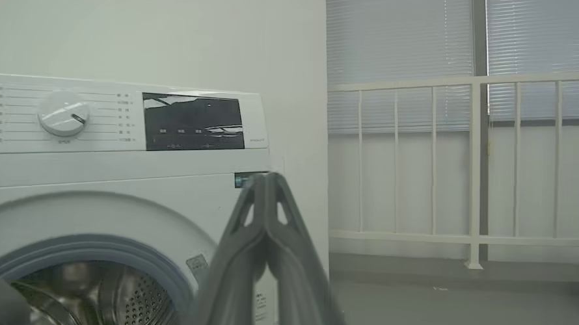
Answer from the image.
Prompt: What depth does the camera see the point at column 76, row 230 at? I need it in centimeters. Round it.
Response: 40 cm.

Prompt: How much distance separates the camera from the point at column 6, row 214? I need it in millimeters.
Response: 358 mm.

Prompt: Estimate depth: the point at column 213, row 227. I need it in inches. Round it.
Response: 19 in.

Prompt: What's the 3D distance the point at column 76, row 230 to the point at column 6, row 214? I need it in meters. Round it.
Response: 0.08 m.

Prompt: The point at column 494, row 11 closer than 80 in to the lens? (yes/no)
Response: Yes.

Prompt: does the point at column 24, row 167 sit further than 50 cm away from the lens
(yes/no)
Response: No.

